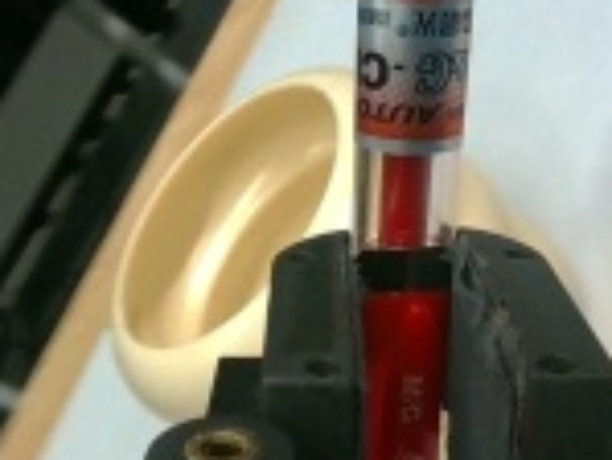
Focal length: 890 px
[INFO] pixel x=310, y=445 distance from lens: 7 centimetres.
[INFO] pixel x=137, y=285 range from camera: 25 centimetres.
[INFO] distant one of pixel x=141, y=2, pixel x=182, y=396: Pixel x=141, y=2.
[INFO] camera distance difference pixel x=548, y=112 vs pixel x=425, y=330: 22 centimetres.
